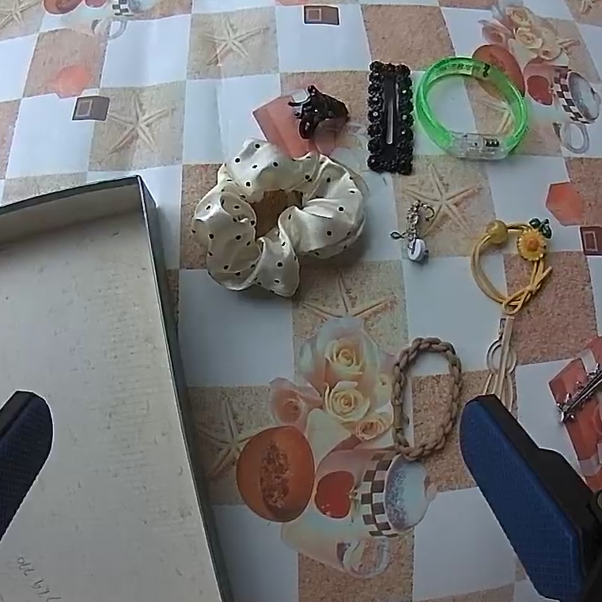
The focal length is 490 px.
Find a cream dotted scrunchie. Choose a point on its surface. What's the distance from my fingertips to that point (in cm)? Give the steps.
Where the fingertips would meet: at (252, 383), depth ≈ 13.1 cm
Cream dotted scrunchie: at (324, 224), depth ≈ 25.1 cm
Ahead = object depth − fingertip depth = 25.1 − 13.1 = 12.0 cm
Right of the fingertips ≈ 3.7 cm
Down from the fingertips ≈ -5.1 cm
Straight-line distance = √(ahead² + right² + down²) = √(12.0² + 3.7² + (-5.1)²) = 13.6 cm
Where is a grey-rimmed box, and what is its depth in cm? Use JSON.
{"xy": [100, 599], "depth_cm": 22.1}
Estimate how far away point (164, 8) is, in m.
0.341
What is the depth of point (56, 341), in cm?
26.6
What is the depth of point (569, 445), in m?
0.230
